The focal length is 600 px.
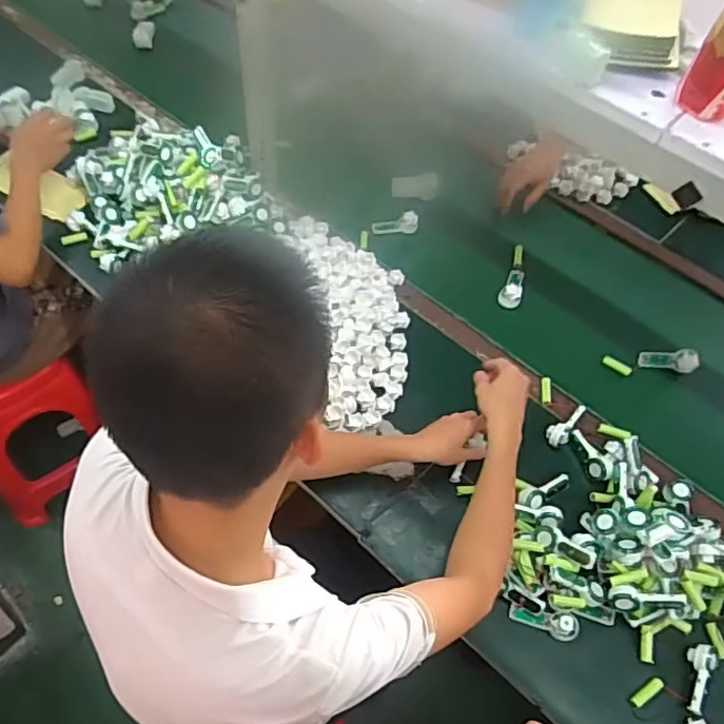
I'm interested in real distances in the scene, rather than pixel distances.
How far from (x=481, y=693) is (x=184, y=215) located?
1.125 meters

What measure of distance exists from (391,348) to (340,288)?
0.144m

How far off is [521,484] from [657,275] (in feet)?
2.263

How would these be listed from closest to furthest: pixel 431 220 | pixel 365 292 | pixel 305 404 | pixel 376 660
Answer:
pixel 305 404 → pixel 376 660 → pixel 365 292 → pixel 431 220

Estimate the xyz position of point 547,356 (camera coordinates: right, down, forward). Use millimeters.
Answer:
(346, 1, 1190)

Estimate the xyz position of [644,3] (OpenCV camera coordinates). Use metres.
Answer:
(0.336, -0.423, 0.846)

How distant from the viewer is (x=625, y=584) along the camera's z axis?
0.843 metres

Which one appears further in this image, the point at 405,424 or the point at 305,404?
the point at 405,424

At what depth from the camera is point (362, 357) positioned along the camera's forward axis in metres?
1.084

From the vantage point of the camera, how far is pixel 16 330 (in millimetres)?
1277

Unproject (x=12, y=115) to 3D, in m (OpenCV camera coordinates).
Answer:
(-0.758, -0.519, 1.330)

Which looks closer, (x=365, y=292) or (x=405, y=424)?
(x=405, y=424)

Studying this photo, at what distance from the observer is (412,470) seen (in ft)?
3.211

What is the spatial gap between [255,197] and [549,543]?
2.816ft

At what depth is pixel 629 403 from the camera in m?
1.154

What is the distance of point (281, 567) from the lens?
24.50 inches

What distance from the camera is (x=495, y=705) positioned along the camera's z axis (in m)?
1.130

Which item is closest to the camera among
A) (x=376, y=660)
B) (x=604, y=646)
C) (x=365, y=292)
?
(x=376, y=660)

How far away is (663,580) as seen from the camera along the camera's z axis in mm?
837

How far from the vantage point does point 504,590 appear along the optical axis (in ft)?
2.804

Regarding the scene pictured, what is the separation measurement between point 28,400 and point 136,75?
34.31 inches

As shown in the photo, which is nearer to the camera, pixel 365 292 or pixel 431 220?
pixel 365 292

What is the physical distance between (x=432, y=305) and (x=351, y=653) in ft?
2.534
